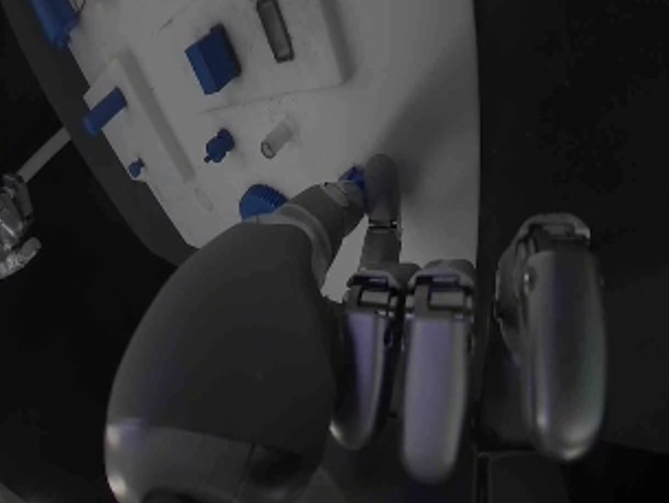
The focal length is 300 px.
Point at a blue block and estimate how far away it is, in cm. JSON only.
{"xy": [216, 66], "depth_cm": 12.7}
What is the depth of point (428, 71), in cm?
10.1
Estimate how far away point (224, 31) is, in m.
0.127
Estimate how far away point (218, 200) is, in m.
0.264
